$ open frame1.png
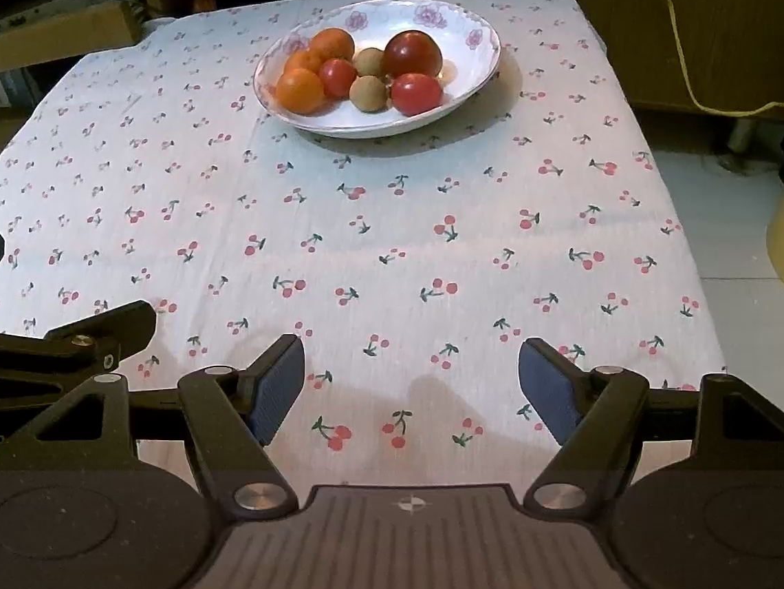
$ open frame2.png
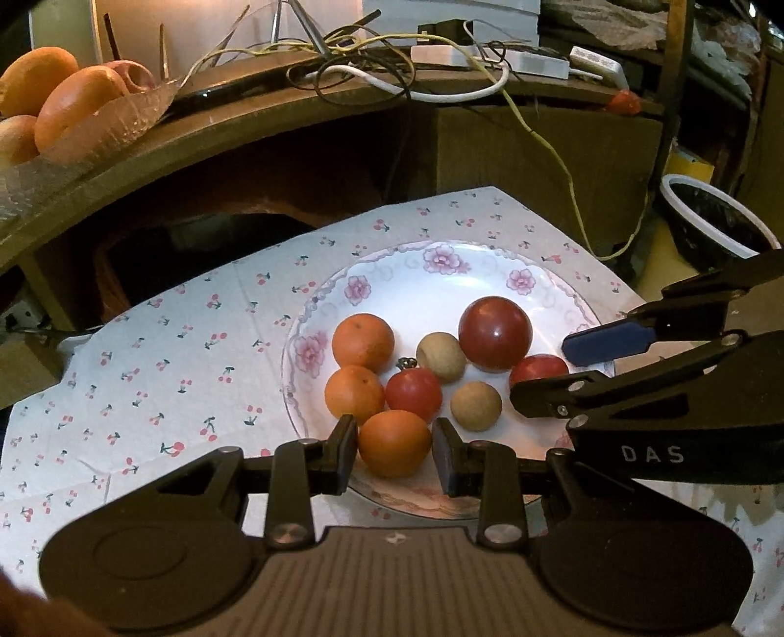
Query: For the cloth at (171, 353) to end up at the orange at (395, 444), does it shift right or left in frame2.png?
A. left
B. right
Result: B
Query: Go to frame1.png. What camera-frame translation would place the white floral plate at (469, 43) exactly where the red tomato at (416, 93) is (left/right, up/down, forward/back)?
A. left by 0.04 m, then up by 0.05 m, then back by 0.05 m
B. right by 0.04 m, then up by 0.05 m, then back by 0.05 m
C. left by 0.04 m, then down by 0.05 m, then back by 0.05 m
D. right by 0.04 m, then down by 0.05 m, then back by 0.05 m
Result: C
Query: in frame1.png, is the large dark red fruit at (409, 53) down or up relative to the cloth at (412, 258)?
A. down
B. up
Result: B
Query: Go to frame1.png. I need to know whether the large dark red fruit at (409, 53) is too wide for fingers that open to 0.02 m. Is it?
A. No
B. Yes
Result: B
